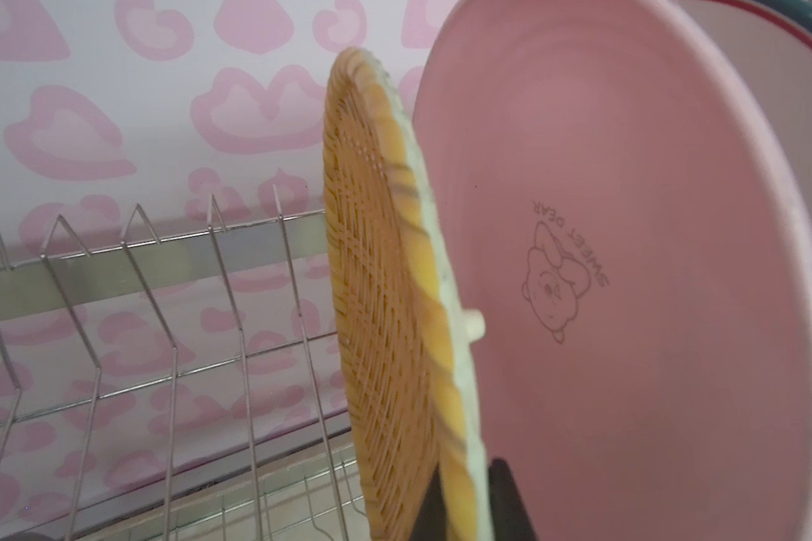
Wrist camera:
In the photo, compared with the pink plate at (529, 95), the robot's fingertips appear lower.
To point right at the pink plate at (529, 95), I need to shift 2 centimetres to the right and 7 centimetres up.
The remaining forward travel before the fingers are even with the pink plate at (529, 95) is 8 centimetres.
